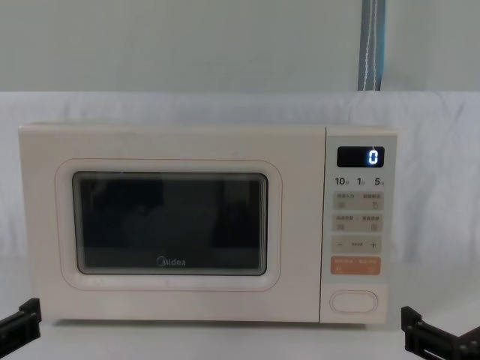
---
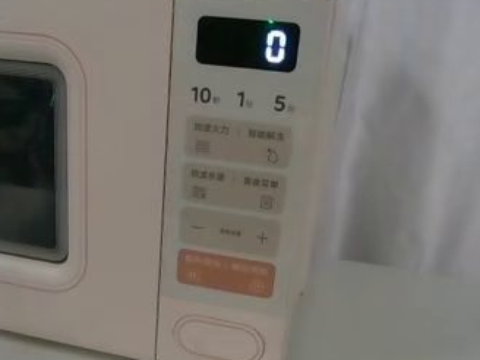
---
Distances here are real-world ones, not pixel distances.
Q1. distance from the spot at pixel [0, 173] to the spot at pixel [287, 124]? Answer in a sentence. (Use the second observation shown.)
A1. The distance separating the spot at pixel [0, 173] and the spot at pixel [287, 124] is roughly 183 mm.

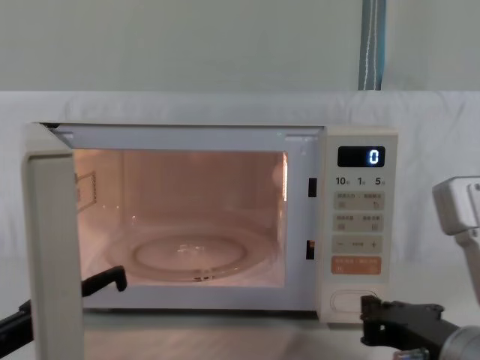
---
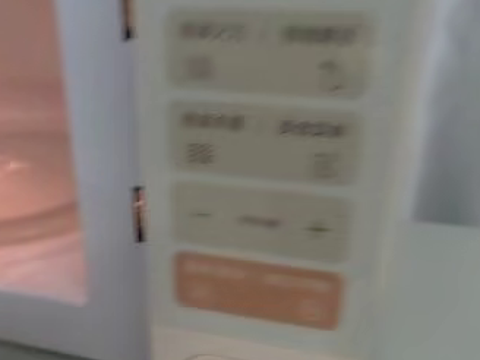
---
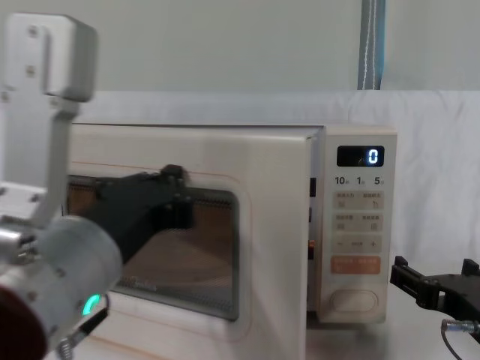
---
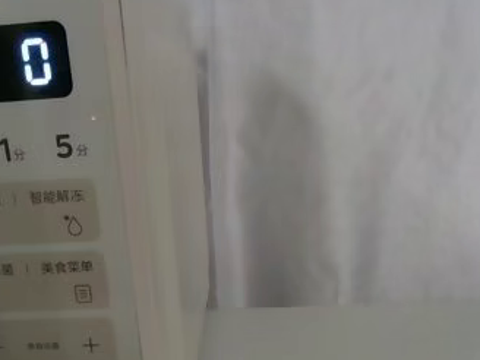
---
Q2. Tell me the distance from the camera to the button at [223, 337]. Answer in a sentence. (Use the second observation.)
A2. The image puts the button at [223, 337] at a depth of 349 mm.

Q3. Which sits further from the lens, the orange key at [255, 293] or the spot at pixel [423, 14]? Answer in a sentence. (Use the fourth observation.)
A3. Looking at the spot at pixel [423, 14] and the orange key at [255, 293], the one further back is the orange key at [255, 293].

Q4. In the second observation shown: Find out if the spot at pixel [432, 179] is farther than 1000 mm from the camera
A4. Nope

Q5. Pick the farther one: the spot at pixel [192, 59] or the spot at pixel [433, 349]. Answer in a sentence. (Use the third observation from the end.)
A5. Of the pair the spot at pixel [192, 59] and the spot at pixel [433, 349], the one farther out is the spot at pixel [433, 349].

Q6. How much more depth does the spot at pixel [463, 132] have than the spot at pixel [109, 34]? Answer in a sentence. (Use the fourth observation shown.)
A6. Compared with the spot at pixel [109, 34], the spot at pixel [463, 132] is farther from the lens by 324 mm.

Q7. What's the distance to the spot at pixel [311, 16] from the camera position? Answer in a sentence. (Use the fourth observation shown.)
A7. The spot at pixel [311, 16] sits 160 mm from the camera.

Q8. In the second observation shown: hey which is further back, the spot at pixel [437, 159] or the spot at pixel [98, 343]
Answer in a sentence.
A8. Looking at the spot at pixel [437, 159] and the spot at pixel [98, 343], the one further back is the spot at pixel [437, 159].

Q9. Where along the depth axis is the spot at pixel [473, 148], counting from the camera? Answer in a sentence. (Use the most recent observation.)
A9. The z-distance from the camera to the spot at pixel [473, 148] is 542 mm.

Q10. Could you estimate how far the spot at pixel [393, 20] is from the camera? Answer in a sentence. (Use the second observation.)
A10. The camera sees the spot at pixel [393, 20] at a depth of 610 mm.

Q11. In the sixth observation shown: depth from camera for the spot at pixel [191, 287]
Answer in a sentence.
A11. The spot at pixel [191, 287] lies at roughly 354 mm from the camera.

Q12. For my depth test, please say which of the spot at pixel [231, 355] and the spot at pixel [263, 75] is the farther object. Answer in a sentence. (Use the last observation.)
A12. Comparing how far the spot at pixel [231, 355] and the spot at pixel [263, 75] are from the camera, the farther is the spot at pixel [263, 75].

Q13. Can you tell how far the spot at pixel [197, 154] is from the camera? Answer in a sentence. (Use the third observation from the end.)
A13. The scene depth at the spot at pixel [197, 154] is 182 mm.

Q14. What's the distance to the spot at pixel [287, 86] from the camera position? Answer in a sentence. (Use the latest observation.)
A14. From the lens, the spot at pixel [287, 86] is about 530 mm away.

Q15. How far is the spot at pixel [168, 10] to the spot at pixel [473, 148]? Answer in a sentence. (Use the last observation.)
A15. The actual distance between the spot at pixel [168, 10] and the spot at pixel [473, 148] is close to 336 mm.

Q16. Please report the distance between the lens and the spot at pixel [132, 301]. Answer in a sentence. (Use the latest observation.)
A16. The scene depth at the spot at pixel [132, 301] is 206 mm.

